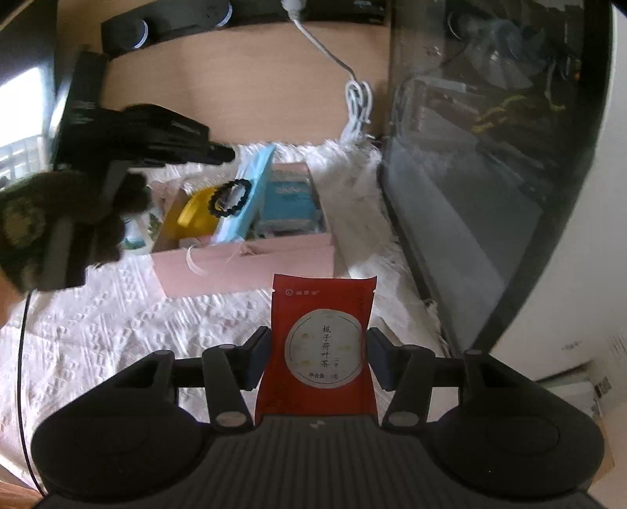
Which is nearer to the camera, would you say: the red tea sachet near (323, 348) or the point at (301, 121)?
The red tea sachet near (323, 348).
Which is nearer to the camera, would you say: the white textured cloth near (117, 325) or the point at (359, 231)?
The white textured cloth near (117, 325).
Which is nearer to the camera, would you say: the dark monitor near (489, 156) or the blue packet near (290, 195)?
The dark monitor.
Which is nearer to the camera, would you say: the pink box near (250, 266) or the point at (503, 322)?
The point at (503, 322).
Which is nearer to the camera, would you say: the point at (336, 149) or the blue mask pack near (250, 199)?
The blue mask pack near (250, 199).
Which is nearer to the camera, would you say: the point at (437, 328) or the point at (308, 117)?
The point at (437, 328).
